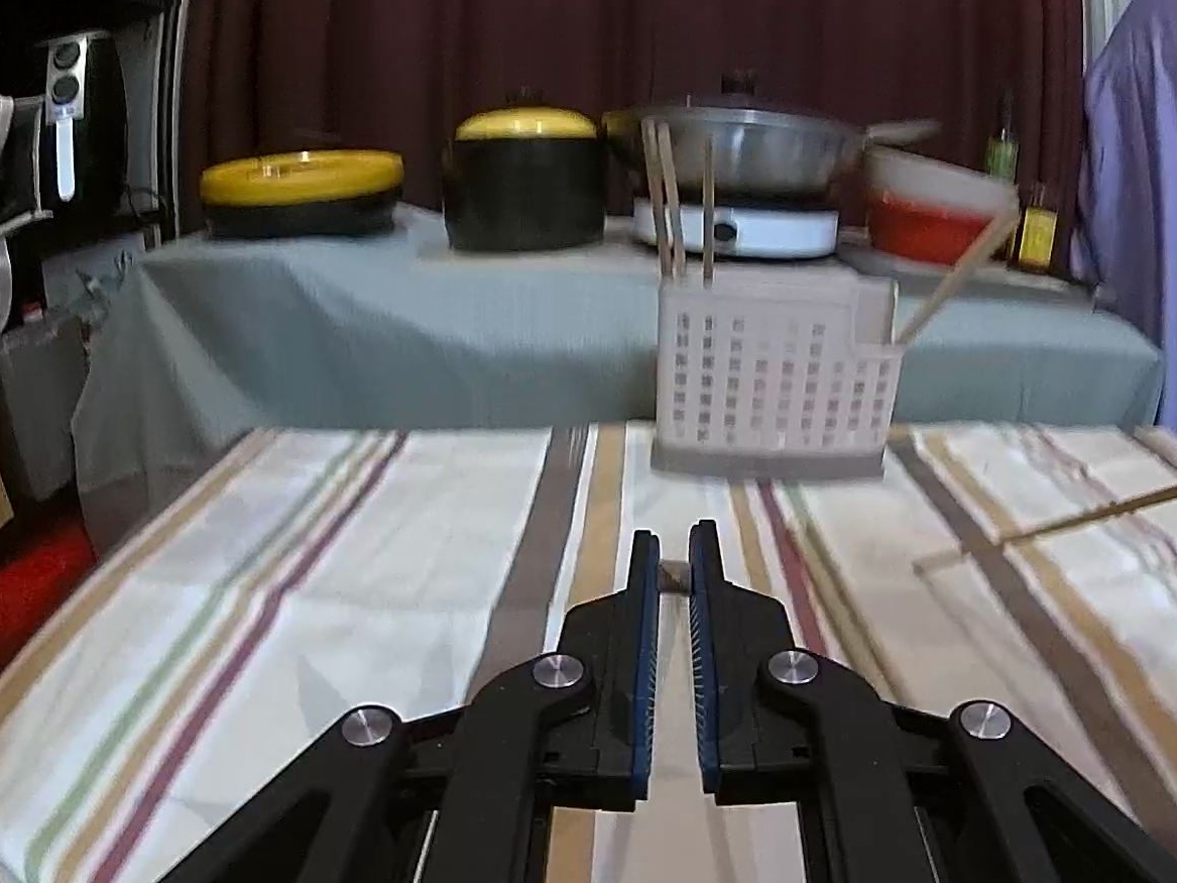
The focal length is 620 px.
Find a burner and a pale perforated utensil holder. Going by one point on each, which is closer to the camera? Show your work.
Burner: at (744, 233), depth ≈ 63.7 cm
Pale perforated utensil holder: at (778, 365), depth ≈ 43.6 cm
Depths: 43.6 < 63.7
Closer to the camera: pale perforated utensil holder
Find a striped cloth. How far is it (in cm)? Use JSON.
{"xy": [1176, 648], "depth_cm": 25.7}
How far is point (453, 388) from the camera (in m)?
0.595
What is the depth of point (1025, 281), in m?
0.717
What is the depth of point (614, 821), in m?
0.196
